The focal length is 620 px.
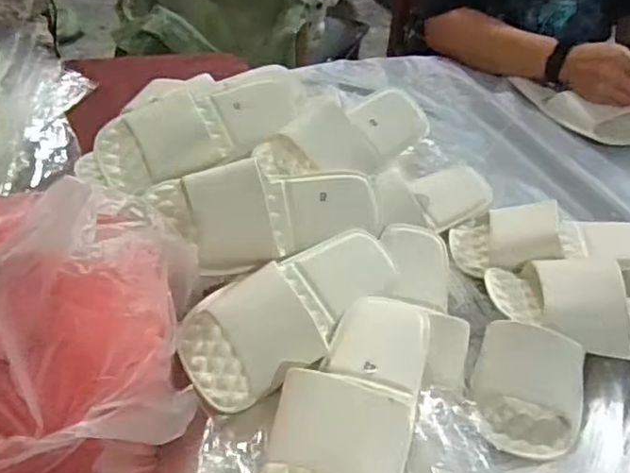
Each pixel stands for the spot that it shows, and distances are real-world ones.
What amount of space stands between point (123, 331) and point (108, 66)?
2.115 ft

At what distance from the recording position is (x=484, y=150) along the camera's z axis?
2.733 ft

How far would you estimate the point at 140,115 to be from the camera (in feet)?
2.07

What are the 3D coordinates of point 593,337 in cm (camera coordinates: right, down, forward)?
(26.3, 9.6, 60.5)

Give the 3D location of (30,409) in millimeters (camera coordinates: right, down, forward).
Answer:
(-188, 114, 394)

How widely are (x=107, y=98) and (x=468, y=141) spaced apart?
0.50 m

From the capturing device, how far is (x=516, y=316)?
60.6cm

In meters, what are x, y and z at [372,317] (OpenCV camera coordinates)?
(0.050, 0.073, 0.557)

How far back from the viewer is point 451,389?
0.55 m

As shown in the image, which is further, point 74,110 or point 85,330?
point 74,110

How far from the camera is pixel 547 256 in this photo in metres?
0.66

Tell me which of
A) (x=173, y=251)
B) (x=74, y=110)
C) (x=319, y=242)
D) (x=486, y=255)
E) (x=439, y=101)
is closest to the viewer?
(x=173, y=251)

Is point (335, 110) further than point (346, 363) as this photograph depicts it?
Yes

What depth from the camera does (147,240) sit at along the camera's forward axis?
18.58 inches

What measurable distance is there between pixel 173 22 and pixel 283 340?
0.78m

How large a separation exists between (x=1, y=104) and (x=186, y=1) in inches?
24.21

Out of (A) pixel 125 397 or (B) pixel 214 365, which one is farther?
(B) pixel 214 365

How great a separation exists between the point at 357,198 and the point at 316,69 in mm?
411

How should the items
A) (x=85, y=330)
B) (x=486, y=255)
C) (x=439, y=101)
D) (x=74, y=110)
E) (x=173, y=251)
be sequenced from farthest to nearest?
(x=439, y=101) → (x=74, y=110) → (x=486, y=255) → (x=173, y=251) → (x=85, y=330)

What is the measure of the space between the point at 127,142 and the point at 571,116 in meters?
0.61

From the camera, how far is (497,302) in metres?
0.62

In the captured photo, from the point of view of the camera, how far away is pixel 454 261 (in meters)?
0.68

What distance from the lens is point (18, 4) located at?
1.06 m
